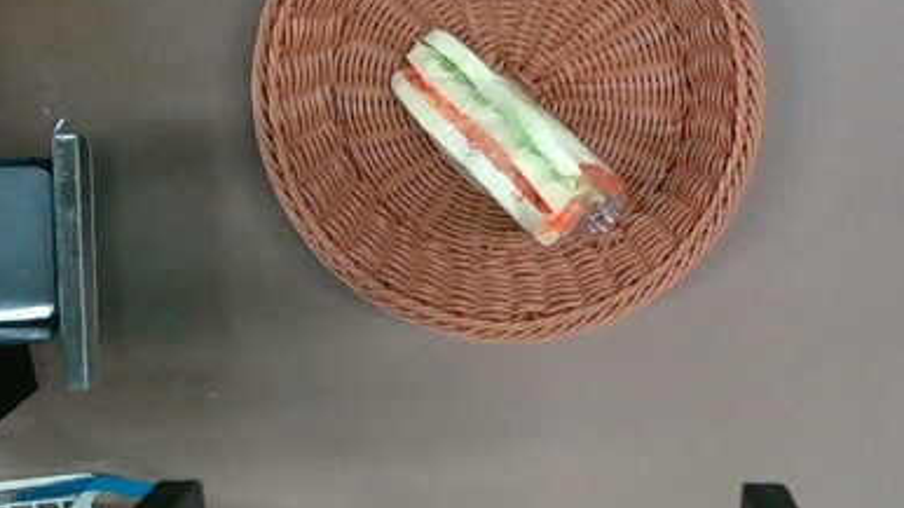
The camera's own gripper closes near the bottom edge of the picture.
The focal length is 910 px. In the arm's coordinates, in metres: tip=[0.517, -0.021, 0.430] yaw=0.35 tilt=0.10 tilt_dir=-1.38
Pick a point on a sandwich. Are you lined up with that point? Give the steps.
Sandwich: at (485, 125)
Where the gripper would land: (530, 141)
Offset right in the picture ≈ -0.025 m
Offset up in the picture ≈ 0.007 m
Picture right, in the arm's axes = (cos(yaw), sin(yaw)) = (cos(0.35), sin(0.35)) = (0.939, 0.343)
Picture up, in the arm's axes = (-sin(yaw), cos(yaw)) = (-0.343, 0.939)
Move = offset right × picture right + offset up × picture up = -0.025 × (0.939, 0.343) + 0.007 × (-0.343, 0.939) = (-0.026, -0.002) m
New position = tip + move = (0.517, -0.021) + (-0.026, -0.002) = (0.491, -0.023) m
Length of the move = √((-0.026)² + (-0.002)²) = 0.026 m
Lined up (within 0.02 m)? 0.026 ≥ 0.02, so no
